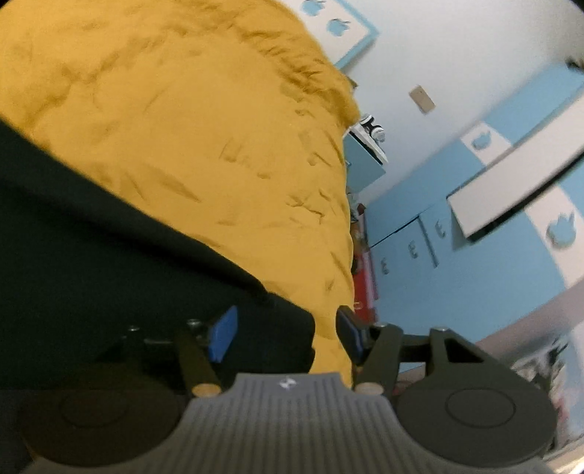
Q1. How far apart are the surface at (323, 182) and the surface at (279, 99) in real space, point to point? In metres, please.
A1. 0.243m

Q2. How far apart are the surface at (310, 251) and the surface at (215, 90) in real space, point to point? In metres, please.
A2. 0.274m

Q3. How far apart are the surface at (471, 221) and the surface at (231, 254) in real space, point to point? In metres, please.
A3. 1.184m

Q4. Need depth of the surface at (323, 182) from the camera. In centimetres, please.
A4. 41.8cm

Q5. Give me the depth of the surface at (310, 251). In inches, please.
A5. 11.2in

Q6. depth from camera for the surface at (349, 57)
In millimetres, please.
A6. 1192mm

